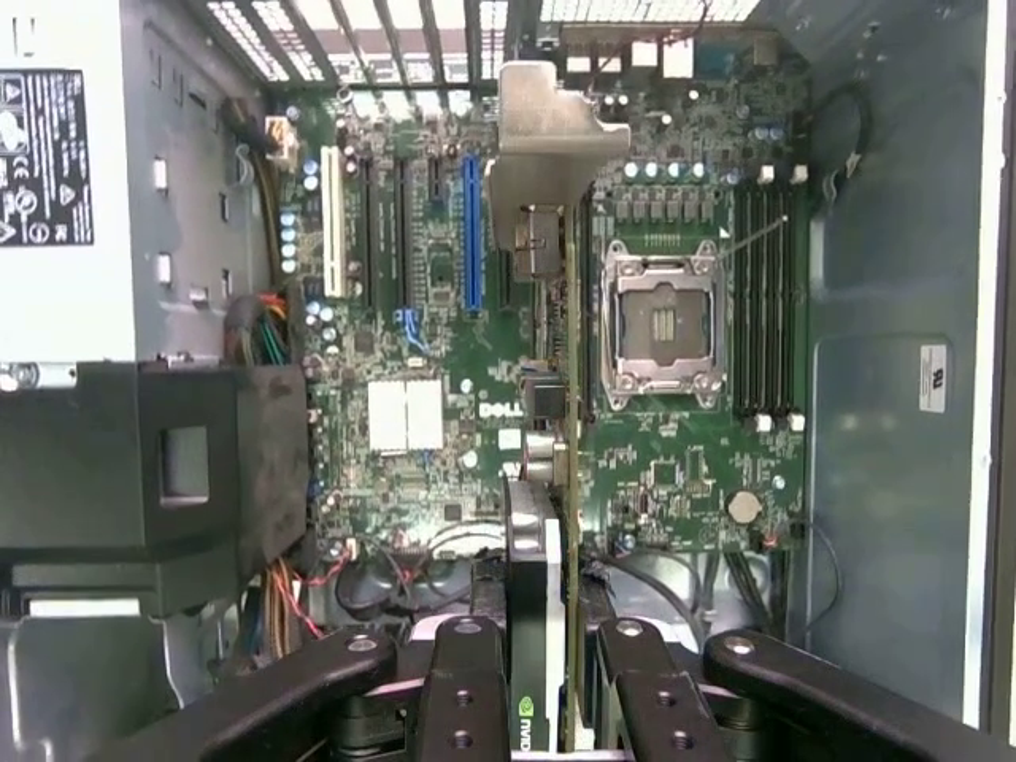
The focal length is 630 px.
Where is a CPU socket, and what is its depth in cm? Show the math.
Pixel: (661, 308)
Edges: (662, 256), (662, 392)
Size in the image = 392 − 256 = 136 px
True size ≈ 8.3 cm
Depth = focal length × true size ÷ size in the image = 630 × 8.3 ÷ 136 = 38.4 cm
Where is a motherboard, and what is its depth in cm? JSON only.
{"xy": [429, 348], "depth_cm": 38.1}
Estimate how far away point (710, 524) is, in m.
0.39
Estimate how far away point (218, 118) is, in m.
0.31
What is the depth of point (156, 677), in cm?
26.0
